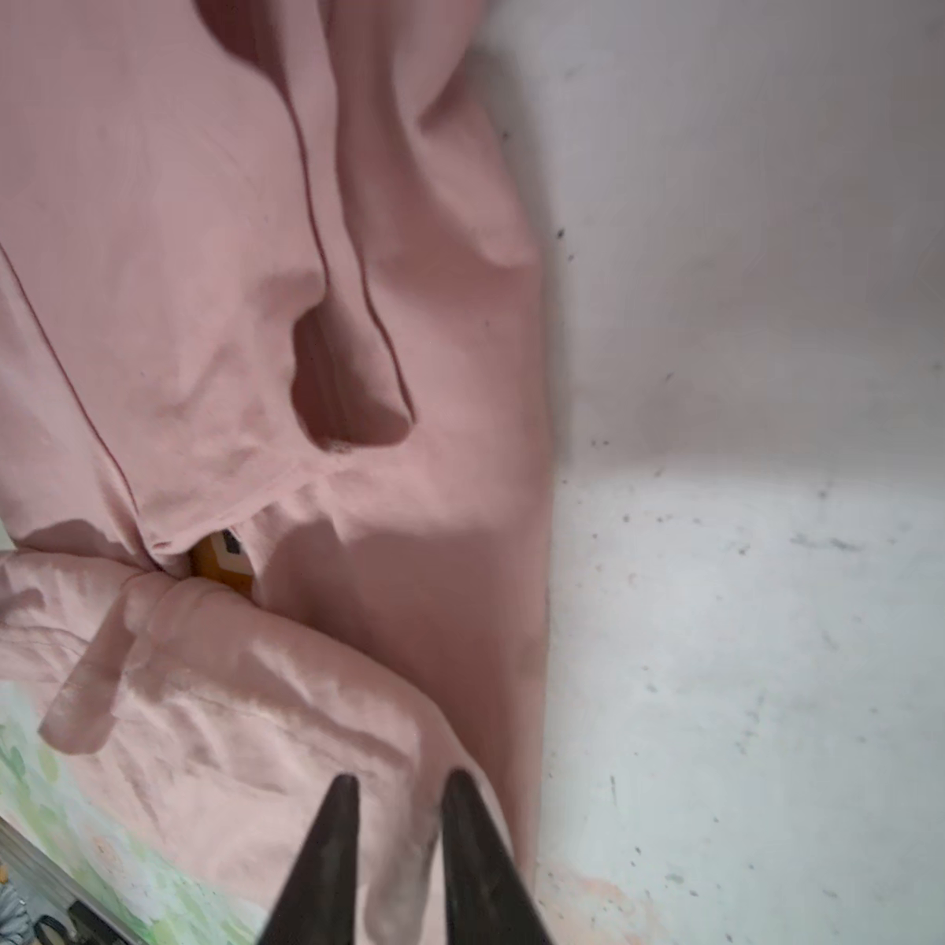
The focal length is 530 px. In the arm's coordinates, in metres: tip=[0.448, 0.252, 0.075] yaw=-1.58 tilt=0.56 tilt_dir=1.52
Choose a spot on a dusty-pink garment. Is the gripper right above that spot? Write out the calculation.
Dusty-pink garment: pixel (201, 214)
Spot straight below the gripper: (497, 643)
Offset right in the image ≈ -0.068 m
Offset up in the image ≈ 0.088 m
Image right, in the arm's axes = (cos(yaw), sin(yaw)) = (cos(-1.58), sin(-1.58)) = (-0.009, -1.000)
Image up, in the arm's axes = (-sin(yaw), cos(yaw)) = (1.000, -0.009)
Move = offset right × image right + offset up × image up = -0.068 × (-0.009, -1.000) + 0.088 × (1.000, -0.009) = (0.089, 0.067) m
Target = tip + move = (0.448, 0.252) + (0.089, 0.067) = (0.537, 0.319) m
Distance to move = √(0.089² + 0.067²) = 0.111 m
Lined up (within 0.02 m)? 0.111 ≥ 0.02, so no
